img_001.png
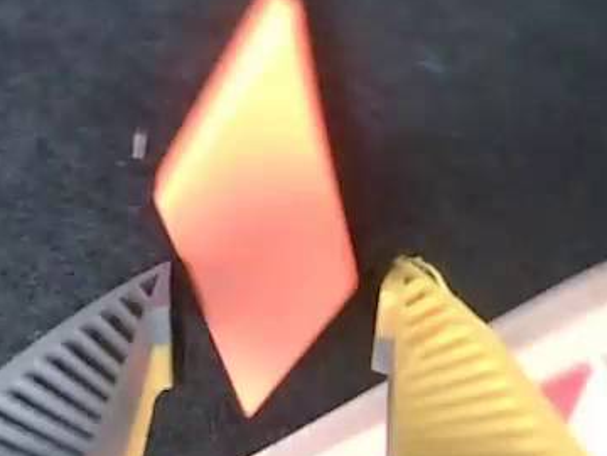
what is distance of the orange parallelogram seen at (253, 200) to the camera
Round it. 4 inches
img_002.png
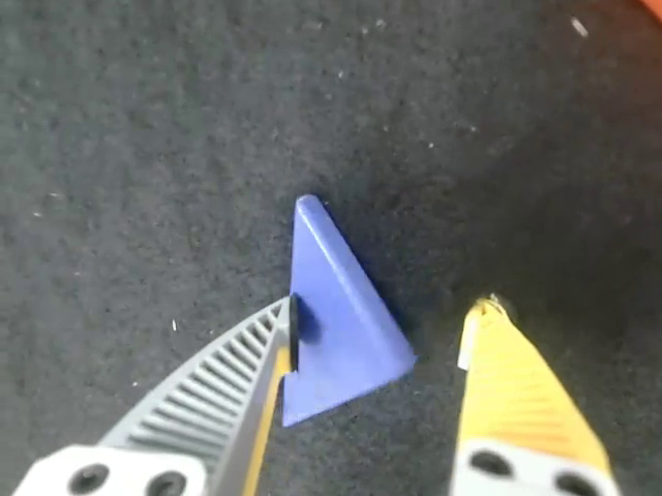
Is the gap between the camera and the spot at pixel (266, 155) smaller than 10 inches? yes
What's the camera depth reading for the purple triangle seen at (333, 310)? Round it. 5 inches
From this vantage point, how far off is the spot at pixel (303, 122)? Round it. 4 inches
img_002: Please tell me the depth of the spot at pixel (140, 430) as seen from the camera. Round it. 3 inches
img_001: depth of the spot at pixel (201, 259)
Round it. 5 inches
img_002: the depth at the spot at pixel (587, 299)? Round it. 5 inches
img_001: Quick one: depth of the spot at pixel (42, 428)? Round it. 3 inches
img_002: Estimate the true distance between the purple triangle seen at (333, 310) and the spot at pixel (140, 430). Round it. 2 inches
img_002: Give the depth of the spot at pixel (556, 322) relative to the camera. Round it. 5 inches
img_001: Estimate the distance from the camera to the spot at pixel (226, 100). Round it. 4 inches
